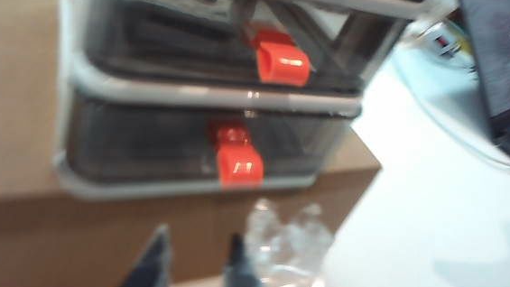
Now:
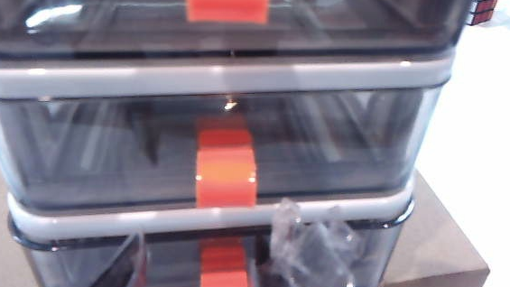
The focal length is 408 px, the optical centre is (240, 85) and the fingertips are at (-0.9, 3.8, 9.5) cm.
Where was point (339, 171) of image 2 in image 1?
[312, 75]
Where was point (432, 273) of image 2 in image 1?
[349, 167]
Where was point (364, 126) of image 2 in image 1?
[334, 47]
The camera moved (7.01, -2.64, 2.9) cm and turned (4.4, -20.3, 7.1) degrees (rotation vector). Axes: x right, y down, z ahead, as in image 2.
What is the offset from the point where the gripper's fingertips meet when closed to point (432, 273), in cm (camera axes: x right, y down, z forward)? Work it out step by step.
Match in image 1: (349, 167)
Lens distortion: small
With the camera's turn undone = (349, 167) rotated by (-4.4, 20.3, -7.1) degrees = (547, 192)
Parallax in x = 547 - 432 = 115 px
Pixels from centre = 547 - 240 = 307 px
Depth = (focal length * move right - pixels from centre * move ahead) / parallax = (408 * 7.01 - 307 * 2.9) / 115 = (2860.08 - 890.3) / 115 = 1969.78 / 115 = 17.1 cm
Right of the camera = (x - centre x) * depth / focal length = (432 - 240) * 17.1 / 408 = 8.0 cm
Down from the camera = (y - centre y) * depth / focal length = (273 - 85) * 17.1 / 408 = 7.9 cm
Offset = (right, down, depth) - fingertips = (8.0, 7.9, 17.1) - (-0.9, 3.8, 9.5) = (8.9, 4.1, 7.6) cm
Would closing now pinch that exact spot? no
